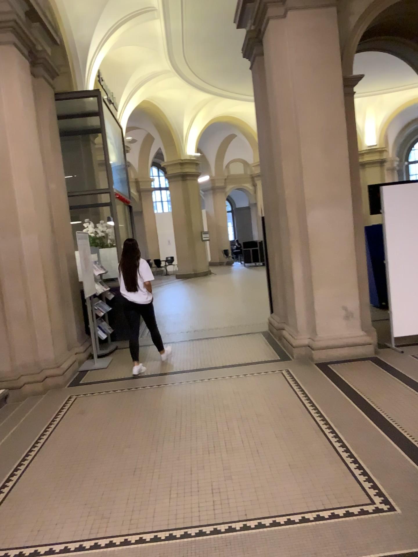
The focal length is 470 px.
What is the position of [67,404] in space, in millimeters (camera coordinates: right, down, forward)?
(-1438, 1293, 4707)

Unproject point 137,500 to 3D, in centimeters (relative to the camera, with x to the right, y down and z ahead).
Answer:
(-44, 137, 284)

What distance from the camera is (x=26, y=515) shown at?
9.20ft

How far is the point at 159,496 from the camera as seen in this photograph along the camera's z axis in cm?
287

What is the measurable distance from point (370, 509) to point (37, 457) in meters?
2.45

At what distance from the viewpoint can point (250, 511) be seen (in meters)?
2.62

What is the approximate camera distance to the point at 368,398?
13.3 ft

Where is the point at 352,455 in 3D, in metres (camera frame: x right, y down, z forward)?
(0.95, 1.19, 3.11)

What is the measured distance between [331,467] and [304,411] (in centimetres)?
95

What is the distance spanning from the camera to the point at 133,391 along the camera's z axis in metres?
4.88

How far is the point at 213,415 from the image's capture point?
403cm

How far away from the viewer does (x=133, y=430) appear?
153 inches

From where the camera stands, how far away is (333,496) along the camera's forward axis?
2676 mm

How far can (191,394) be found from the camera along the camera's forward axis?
4.62 meters

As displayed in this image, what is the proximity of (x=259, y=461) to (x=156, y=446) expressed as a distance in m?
0.84
